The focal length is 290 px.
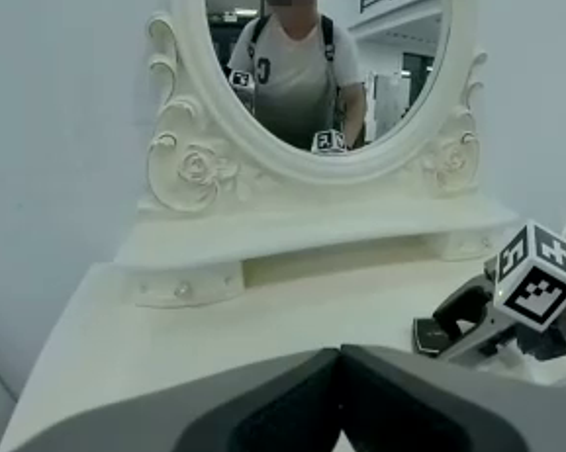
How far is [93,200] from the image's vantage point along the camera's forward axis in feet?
1.722

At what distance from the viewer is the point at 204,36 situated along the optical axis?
39.7 centimetres

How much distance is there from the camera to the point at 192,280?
433mm

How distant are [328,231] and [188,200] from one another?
0.240 metres

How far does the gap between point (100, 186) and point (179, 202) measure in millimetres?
163

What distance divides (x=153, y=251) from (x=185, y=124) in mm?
201

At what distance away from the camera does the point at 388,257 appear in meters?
0.558

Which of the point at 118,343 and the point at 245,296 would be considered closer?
the point at 118,343

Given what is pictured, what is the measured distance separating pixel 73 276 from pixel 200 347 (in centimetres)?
38.5

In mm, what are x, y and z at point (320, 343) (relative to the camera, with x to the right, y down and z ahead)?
(46, 158, 383)

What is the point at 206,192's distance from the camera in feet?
1.651

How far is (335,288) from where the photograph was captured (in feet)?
1.587

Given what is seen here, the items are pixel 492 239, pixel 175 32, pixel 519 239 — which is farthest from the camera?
pixel 492 239

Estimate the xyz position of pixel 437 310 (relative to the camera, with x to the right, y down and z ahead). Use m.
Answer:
(0.215, 0.124, 0.378)

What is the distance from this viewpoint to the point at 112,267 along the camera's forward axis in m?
0.556

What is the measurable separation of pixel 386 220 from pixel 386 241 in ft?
0.339

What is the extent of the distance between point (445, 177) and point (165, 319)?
59.2cm

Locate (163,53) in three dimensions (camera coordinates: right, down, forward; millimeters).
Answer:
(-187, -253, 398)

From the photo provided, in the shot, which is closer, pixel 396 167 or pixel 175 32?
pixel 175 32

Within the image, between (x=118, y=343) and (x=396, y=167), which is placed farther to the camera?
(x=396, y=167)

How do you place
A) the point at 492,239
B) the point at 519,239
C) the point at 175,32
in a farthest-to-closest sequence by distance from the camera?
the point at 492,239, the point at 175,32, the point at 519,239

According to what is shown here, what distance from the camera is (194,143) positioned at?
0.466 metres

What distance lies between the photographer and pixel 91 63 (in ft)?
1.396
